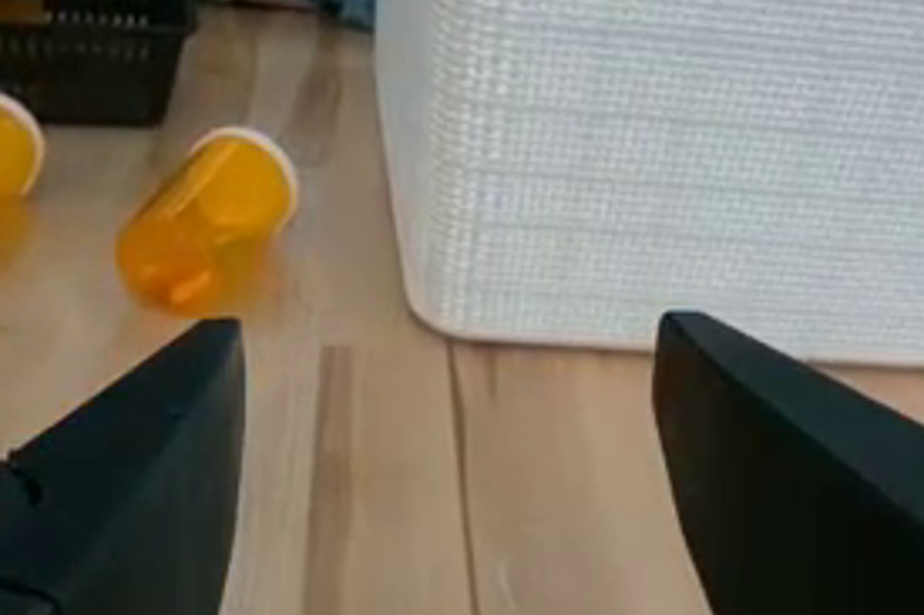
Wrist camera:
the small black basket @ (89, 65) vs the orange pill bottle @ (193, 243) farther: small black basket
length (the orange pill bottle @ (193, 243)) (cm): 7.5
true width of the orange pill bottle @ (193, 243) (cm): 4.6
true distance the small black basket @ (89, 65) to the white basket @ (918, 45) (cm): 32.6
